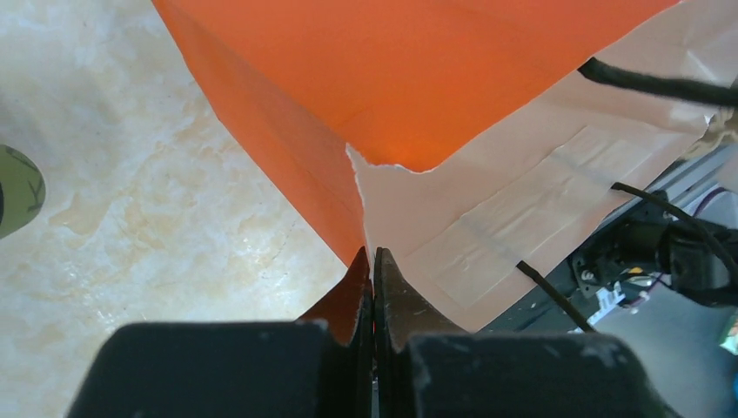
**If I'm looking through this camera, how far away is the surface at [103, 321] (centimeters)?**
Approximately 30.5 centimeters.

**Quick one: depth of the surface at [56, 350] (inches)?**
Around 11.6 inches.

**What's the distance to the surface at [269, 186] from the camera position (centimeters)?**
Somewhere near 34.3 centimeters.

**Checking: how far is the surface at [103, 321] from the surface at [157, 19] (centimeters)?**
About 24.9 centimeters.

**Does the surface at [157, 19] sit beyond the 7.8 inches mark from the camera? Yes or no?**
Yes

